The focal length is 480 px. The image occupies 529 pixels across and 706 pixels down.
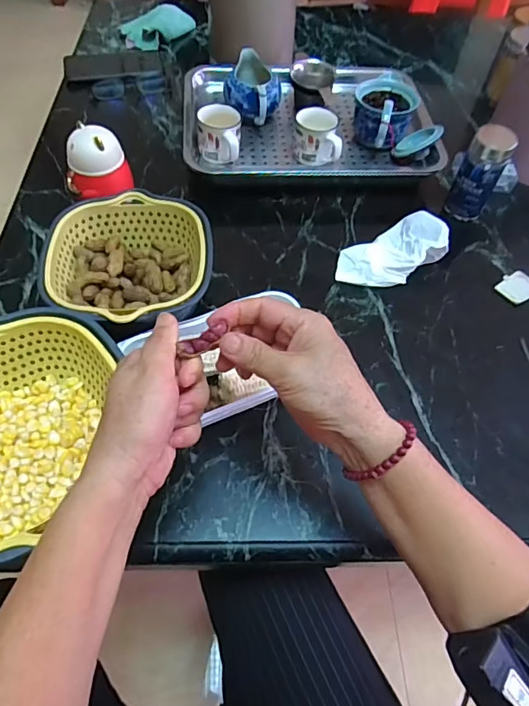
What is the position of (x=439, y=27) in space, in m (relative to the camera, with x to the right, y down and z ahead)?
(0.363, -0.675, 1.000)

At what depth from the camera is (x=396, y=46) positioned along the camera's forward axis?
0.93 m

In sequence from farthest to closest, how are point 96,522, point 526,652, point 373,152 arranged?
point 373,152 > point 526,652 > point 96,522

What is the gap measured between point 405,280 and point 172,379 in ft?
1.21

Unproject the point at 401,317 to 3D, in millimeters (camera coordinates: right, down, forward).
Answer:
(157, -40, 552)

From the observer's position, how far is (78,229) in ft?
1.72

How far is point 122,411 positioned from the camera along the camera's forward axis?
0.28 m

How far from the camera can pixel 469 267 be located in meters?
0.60

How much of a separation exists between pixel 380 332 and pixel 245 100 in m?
0.39

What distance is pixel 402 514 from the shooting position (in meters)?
0.32

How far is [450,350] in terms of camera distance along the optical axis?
0.53m

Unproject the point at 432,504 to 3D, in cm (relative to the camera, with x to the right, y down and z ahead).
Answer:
(10.7, 9.6, 30.7)

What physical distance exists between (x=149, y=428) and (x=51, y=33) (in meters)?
2.52

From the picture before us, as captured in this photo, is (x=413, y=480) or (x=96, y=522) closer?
(x=96, y=522)

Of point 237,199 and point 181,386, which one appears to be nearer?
point 181,386

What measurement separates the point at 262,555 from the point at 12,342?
0.29 m

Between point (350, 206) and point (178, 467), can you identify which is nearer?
point (178, 467)

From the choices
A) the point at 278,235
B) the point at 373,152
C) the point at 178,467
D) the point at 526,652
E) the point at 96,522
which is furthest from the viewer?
the point at 373,152

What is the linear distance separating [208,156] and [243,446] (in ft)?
1.30

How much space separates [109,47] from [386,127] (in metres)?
0.55

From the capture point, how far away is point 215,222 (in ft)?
2.03

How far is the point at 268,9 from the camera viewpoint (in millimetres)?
722

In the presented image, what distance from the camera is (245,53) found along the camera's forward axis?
0.70 meters
